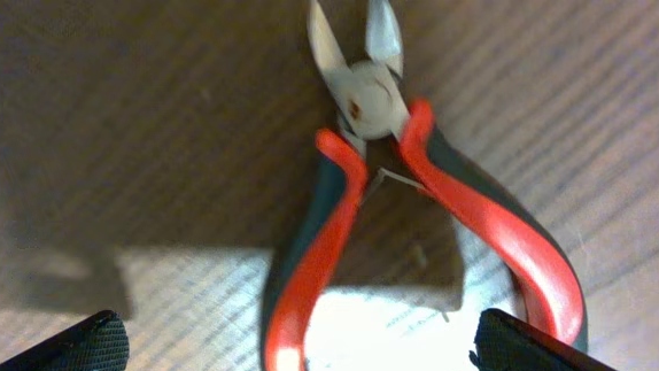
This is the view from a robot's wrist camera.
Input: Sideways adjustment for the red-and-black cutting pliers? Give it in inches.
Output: 0.7 inches right
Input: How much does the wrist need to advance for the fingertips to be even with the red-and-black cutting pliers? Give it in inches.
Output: around 0.4 inches
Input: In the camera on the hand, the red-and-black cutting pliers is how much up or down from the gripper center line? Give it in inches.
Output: 2.2 inches up
